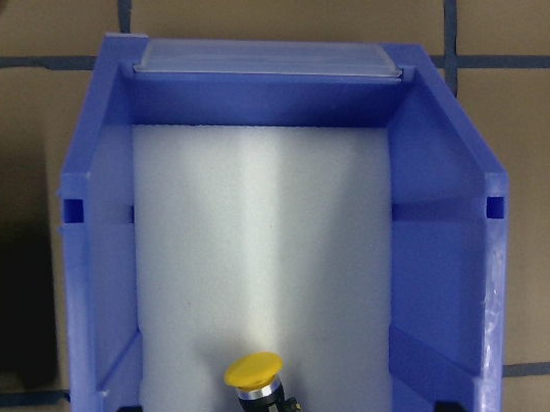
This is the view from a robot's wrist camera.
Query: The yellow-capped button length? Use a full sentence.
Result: End to end, the yellow-capped button spans about 0.038 m.
